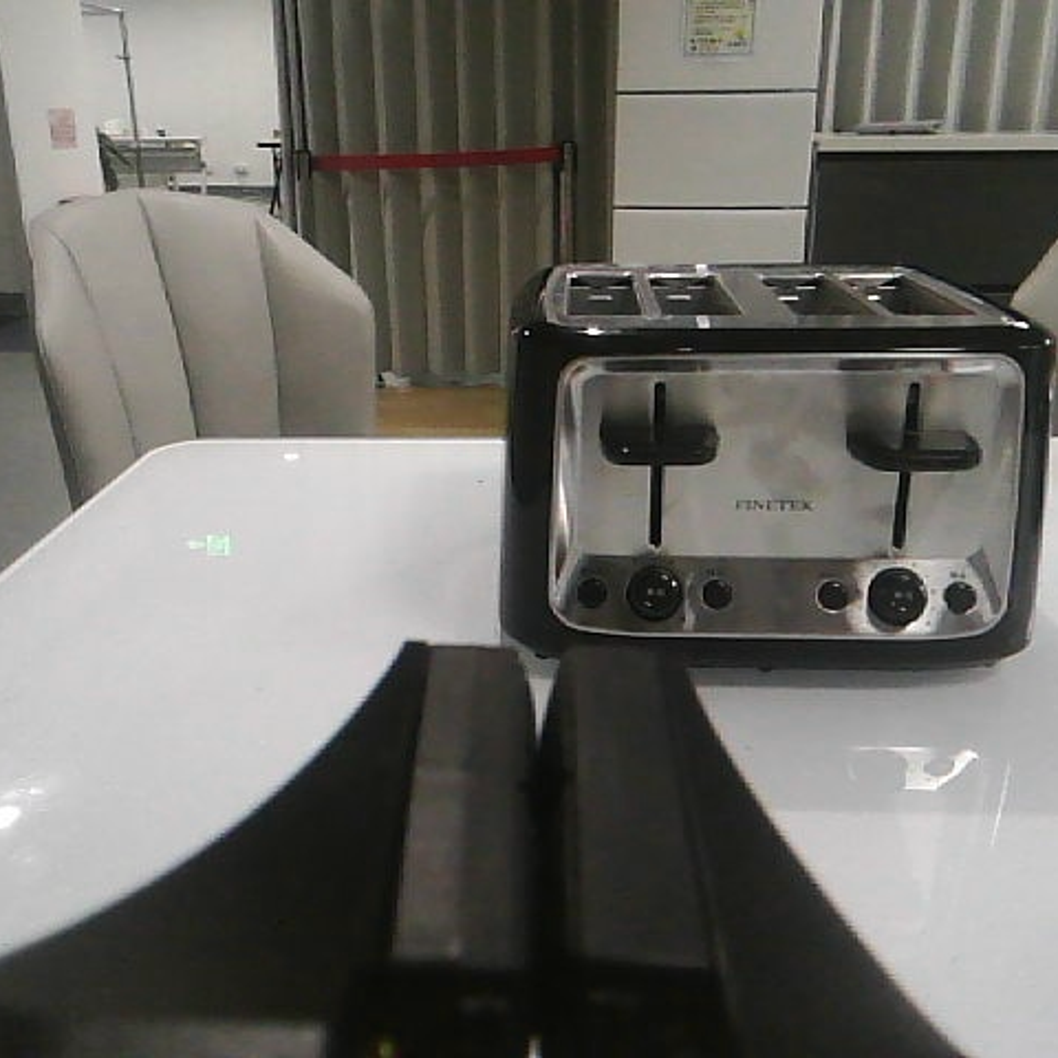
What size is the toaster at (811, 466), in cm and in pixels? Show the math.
Real span ≈ 24.8 cm
Edges: (507, 456), (1042, 474)
Span in pixels = √((1042 − 507)² + (474 − 456)²) = 535 px
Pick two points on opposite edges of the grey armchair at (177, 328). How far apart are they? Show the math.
Real span ≈ 46.1 cm
Edges: (40, 361), (355, 286)
Span in pixels = √((355 − 40)² + (361 − 286)²) = 324 px
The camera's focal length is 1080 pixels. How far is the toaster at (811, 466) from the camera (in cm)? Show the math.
Depth = focal length × real span ÷ span in pixels = 1080 × 24.8 ÷ 535 = 50.1 cm
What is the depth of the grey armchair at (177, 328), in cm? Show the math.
Depth = focal length × real span ÷ span in pixels = 1080 × 46.1 ÷ 324 = 153.7 cm
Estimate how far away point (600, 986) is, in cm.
6.9
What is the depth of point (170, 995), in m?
0.060
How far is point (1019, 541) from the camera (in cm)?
50.9
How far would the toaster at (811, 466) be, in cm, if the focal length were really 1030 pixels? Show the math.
Depth = focal length × real span ÷ span in pixels = 1030 × 24.8 ÷ 535 = 47.7 cm
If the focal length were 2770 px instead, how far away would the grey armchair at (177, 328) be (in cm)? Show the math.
Depth = focal length × real span ÷ span in pixels = 2770 × 46.1 ÷ 324 = 394.1 cm
